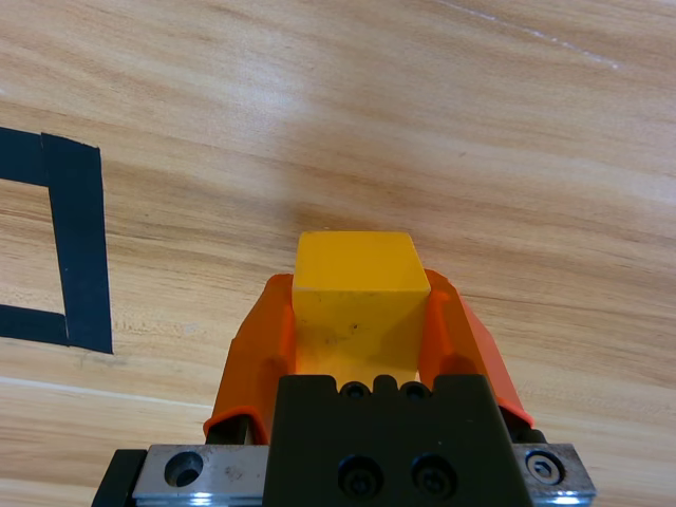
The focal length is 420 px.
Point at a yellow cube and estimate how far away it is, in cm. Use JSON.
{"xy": [360, 282], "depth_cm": 12.3}
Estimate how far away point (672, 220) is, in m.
0.165
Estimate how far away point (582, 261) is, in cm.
17.5
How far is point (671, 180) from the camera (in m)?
0.156
